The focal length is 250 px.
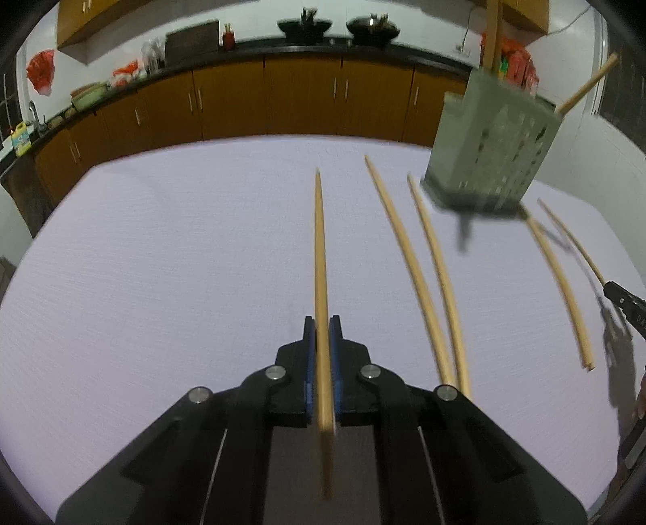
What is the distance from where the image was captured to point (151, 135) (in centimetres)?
107.4

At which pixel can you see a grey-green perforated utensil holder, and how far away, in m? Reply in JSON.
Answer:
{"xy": [492, 153], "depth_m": 0.173}

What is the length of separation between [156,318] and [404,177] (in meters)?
0.28

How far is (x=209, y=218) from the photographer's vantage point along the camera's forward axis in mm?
202

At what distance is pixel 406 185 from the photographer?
25.1 cm

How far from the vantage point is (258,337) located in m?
0.14

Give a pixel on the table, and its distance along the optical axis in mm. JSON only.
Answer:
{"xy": [161, 263], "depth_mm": 168}

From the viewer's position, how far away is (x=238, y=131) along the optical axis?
1.17 m

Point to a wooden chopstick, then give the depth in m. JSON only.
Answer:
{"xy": [319, 242], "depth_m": 0.186}

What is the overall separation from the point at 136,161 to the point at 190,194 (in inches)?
8.02

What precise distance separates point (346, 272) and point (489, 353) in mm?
116

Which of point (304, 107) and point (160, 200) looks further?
point (304, 107)

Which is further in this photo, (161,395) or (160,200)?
(160,200)

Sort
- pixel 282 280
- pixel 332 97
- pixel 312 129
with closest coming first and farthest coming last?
pixel 282 280
pixel 332 97
pixel 312 129

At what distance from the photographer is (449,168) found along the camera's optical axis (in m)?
0.20

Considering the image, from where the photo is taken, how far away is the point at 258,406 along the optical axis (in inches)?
2.47

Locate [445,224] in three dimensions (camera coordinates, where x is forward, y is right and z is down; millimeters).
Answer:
(212, 116, -37)

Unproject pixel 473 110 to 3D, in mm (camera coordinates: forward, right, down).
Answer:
(144, 123, -125)

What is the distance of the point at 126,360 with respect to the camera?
0.12 metres

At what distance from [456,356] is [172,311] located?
0.19 meters
